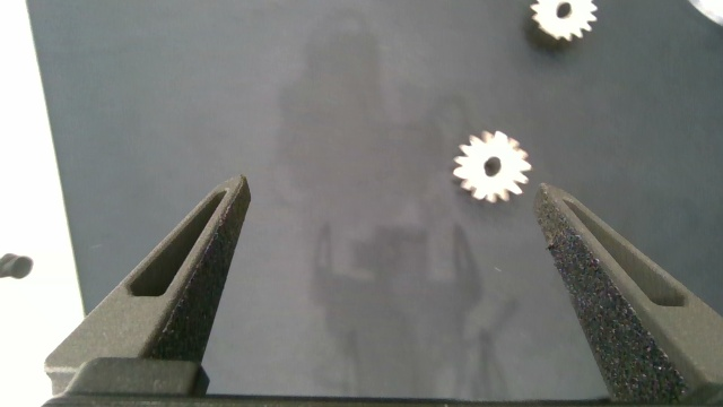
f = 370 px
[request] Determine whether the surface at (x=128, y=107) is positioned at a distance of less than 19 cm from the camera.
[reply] No
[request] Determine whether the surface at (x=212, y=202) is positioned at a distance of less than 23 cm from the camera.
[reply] Yes
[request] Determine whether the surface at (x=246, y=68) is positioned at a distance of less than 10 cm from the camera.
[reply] No
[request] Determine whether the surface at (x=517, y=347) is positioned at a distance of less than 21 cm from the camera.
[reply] No
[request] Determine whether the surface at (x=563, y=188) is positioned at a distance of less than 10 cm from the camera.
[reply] No
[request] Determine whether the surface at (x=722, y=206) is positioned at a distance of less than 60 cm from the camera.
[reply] Yes
